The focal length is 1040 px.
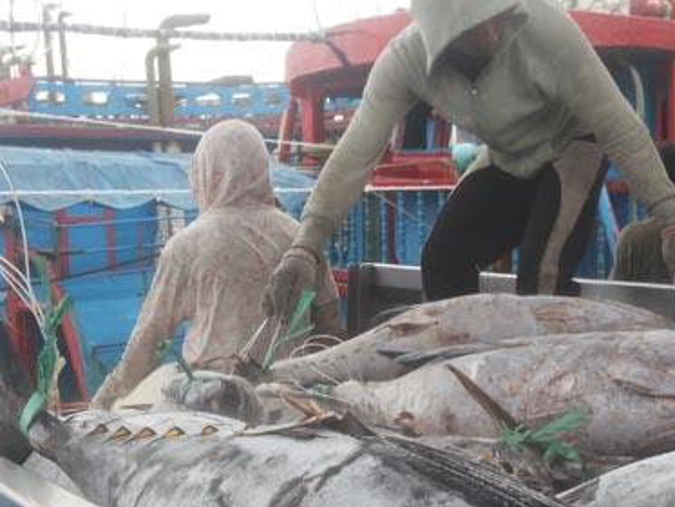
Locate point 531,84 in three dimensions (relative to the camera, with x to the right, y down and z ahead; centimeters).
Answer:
(62, -54, 327)

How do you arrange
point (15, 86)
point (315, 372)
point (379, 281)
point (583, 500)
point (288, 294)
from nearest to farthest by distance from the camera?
point (583, 500), point (315, 372), point (288, 294), point (379, 281), point (15, 86)

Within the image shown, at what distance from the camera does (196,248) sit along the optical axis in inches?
165

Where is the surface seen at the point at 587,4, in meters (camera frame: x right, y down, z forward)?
(2.48, -2.48, 10.17)

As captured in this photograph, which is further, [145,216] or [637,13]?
[145,216]

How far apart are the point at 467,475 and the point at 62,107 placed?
57.7 ft

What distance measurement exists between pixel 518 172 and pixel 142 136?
1182cm

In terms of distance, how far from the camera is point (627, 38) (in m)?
7.97

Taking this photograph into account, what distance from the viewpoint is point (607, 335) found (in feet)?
7.28

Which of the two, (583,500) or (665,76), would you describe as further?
(665,76)

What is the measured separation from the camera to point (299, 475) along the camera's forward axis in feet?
4.87

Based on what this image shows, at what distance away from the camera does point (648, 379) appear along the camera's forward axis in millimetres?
2030

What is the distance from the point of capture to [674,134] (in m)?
8.37

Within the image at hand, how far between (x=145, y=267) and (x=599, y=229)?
5183mm

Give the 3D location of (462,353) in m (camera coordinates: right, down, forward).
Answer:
(0.29, 0.23, 2.38)

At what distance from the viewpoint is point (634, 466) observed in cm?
174

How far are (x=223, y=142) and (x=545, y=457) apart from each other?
2.70 meters

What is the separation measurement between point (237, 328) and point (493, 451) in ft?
7.54

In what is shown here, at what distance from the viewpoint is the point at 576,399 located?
206 centimetres

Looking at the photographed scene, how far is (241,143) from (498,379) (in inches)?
92.1

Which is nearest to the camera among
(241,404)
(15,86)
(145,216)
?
(241,404)

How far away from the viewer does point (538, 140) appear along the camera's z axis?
3.50 metres

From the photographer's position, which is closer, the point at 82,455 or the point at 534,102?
the point at 82,455
